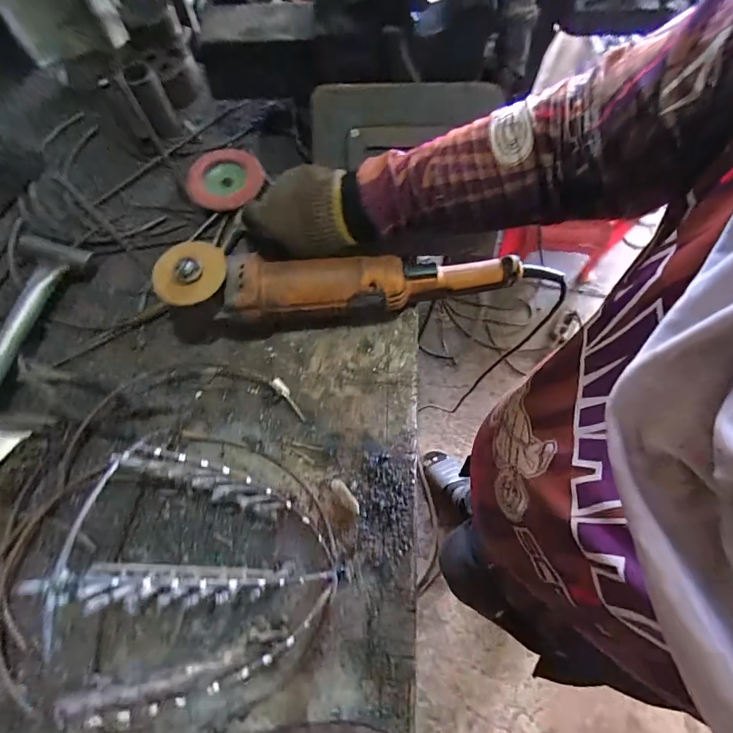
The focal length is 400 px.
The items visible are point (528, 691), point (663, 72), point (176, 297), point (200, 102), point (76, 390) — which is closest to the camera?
point (663, 72)

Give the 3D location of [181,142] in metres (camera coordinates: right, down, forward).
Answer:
(-0.266, -0.322, 0.572)

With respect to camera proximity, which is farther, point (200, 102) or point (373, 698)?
point (200, 102)

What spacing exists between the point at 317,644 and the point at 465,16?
629mm

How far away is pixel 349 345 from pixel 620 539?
313 millimetres

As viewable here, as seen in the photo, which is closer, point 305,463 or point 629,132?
point 629,132

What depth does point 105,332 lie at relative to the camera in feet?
1.524

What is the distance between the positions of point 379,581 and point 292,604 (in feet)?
0.269

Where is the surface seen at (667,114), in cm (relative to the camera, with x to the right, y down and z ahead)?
(18.1, -15.2, 24.0)

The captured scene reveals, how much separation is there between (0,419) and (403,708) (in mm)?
472

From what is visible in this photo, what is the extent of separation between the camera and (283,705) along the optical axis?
333mm

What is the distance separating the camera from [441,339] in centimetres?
137.2

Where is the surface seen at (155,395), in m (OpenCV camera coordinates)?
(-0.231, 0.032, 0.435)

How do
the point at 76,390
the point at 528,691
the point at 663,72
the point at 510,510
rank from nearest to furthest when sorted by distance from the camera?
the point at 663,72 < the point at 510,510 < the point at 76,390 < the point at 528,691

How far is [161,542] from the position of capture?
1.254 ft

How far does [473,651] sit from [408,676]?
37.41 inches

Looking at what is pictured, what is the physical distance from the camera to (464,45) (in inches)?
17.92

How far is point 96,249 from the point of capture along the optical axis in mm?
498

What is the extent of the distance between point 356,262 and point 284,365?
14.0 cm

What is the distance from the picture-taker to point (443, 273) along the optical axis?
43.0 centimetres

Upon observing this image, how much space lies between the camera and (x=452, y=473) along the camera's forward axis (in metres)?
1.205

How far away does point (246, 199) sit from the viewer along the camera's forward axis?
1.601 feet

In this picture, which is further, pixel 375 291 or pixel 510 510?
pixel 375 291
